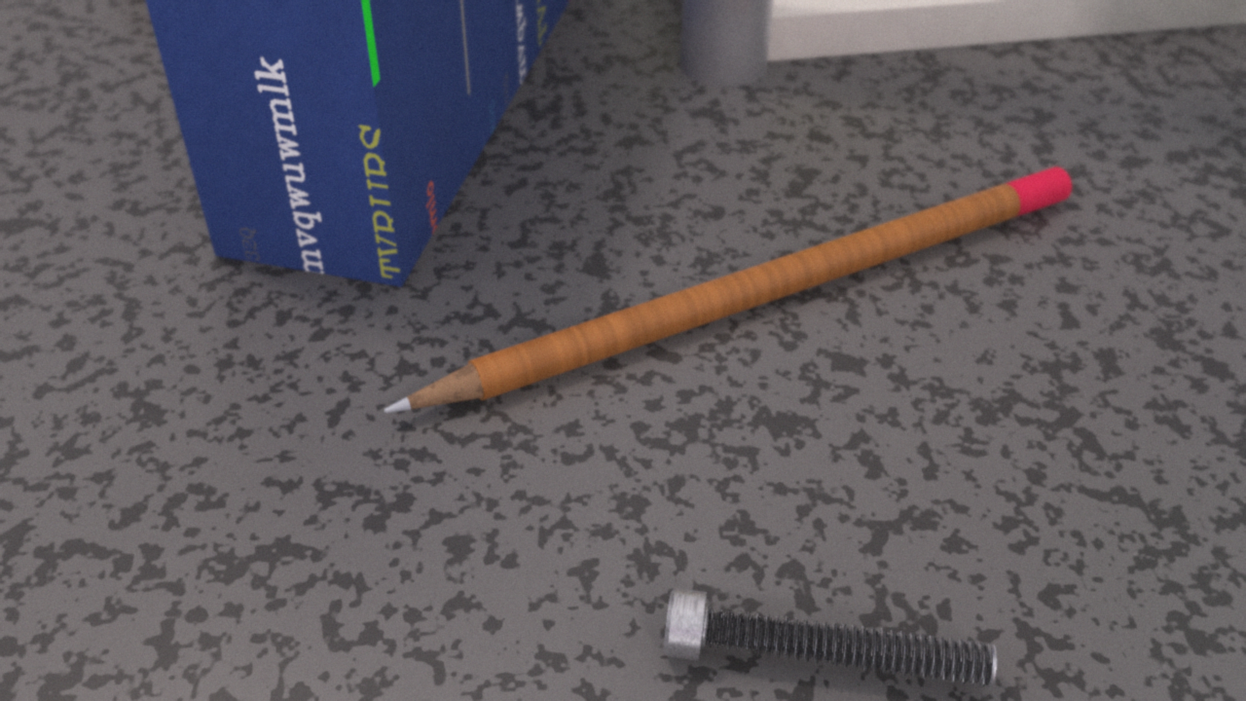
Input: Could you estimate how far the pen at <737, 292> is from the camera? [cm] Digits only.
Output: 21.5
Input: Which one's nearer, the spot at pixel <257, 324> or the bolt at <824, 642>?
Output: bolt at <824, 642>
Input: Say which is more distant from the camera: the spot at pixel <476, 159> or the spot at pixel <753, 277>.
Output: spot at pixel <476, 159>
Input: Would the spot at pixel <359, 235> be more than 10cm from the camera in this shot?
Output: Yes
Input: At what distance from the camera does the spot at pixel <99, 420> appear? [cm] Digits only.
Output: 19.7
Input: Find which of the spot at pixel <746, 39> and the spot at pixel <486, 249> lies farther from the camera.
Output: spot at pixel <746, 39>
